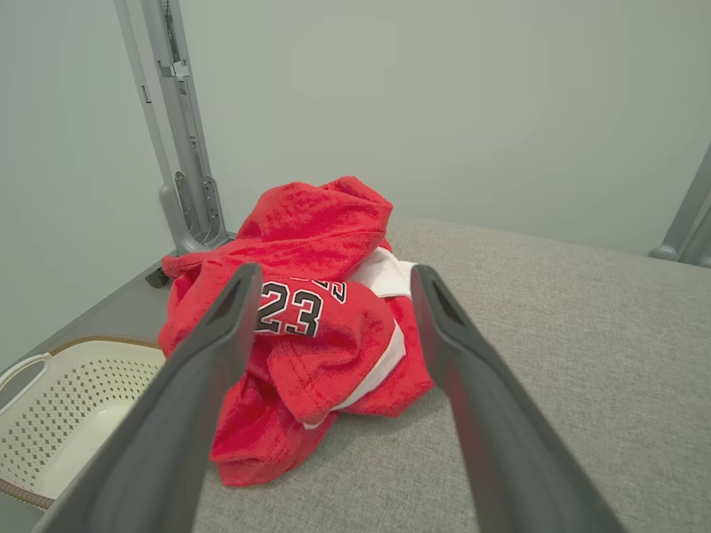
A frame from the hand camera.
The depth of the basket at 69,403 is 583 millimeters.
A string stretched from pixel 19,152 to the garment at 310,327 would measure 645 millimeters.
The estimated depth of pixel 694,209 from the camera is 623 millimeters.
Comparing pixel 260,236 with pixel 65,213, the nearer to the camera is pixel 260,236.
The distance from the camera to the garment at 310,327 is 204 millimeters.
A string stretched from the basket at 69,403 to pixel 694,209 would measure 1086 millimeters.
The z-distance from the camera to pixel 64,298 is 667 millimeters.
